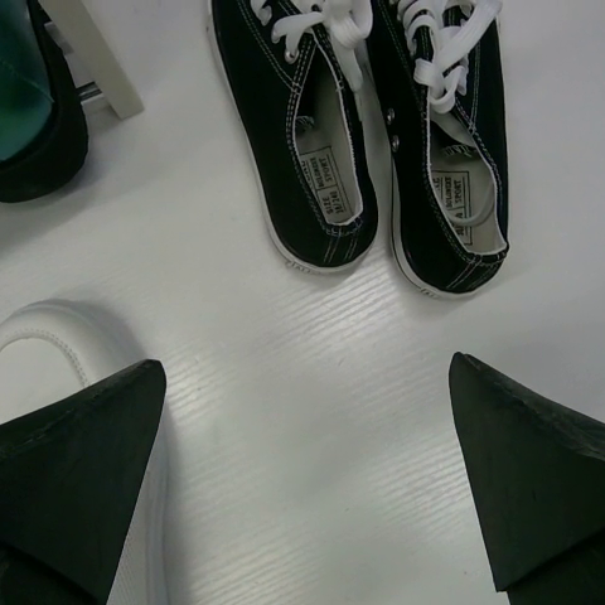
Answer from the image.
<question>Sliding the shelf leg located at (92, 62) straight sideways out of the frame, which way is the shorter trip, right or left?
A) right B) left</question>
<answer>B</answer>
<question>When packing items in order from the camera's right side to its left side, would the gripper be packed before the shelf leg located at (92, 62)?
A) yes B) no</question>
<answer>A</answer>
